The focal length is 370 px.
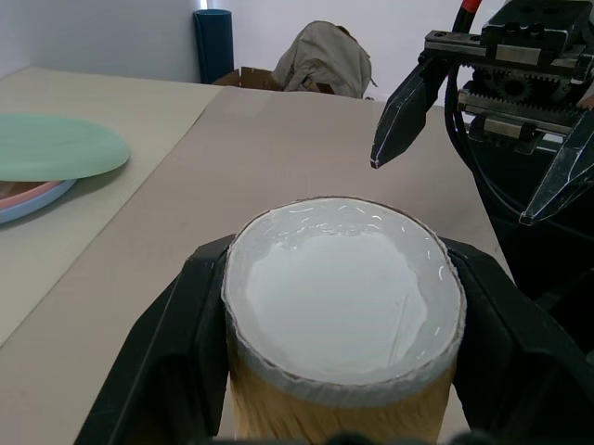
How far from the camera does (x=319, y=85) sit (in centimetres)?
122.7

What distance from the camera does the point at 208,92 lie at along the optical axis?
670 millimetres

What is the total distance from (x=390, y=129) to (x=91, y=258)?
287mm

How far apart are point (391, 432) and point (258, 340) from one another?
0.091 ft

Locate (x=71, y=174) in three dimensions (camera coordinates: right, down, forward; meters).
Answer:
(-0.231, -0.049, 0.372)

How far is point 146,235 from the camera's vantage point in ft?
1.163

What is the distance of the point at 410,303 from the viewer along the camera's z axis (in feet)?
0.228

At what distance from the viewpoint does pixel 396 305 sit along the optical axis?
0.229ft

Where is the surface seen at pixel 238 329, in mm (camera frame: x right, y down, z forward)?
(-11, 19, 66)

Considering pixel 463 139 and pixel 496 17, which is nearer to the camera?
pixel 496 17

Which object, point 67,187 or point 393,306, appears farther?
point 67,187

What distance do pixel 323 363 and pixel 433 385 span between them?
0.020 m

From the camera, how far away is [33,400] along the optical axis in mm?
228

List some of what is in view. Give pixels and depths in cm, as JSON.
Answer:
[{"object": "held cup", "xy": [343, 306], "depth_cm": 7.1}]

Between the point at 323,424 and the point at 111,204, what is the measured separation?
1.284 feet

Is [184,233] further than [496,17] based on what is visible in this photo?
Yes

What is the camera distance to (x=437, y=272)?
7.3 centimetres

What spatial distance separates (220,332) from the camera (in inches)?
2.76
